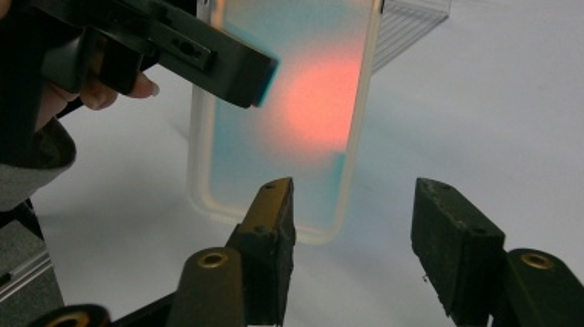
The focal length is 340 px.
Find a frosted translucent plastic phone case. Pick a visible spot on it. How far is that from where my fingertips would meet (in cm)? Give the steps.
Where the fingertips would meet: pixel (351, 203), depth: about 11.2 cm
Frosted translucent plastic phone case: pixel (291, 137), depth: about 15.2 cm
Forward = object depth - fingertip depth = 15.2 - 11.2 = 4.0 cm
Right of the fingertips: about -2.4 cm
Down from the fingertips: about -2.8 cm
Total distance = sqrt(forward^2 + right^2 + down^2) = sqrt(4.0^2 + (-2.4)^2 + (-2.8)^2) = 5.4 cm
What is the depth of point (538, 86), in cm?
25.8
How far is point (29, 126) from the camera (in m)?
0.17
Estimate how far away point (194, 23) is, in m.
0.13
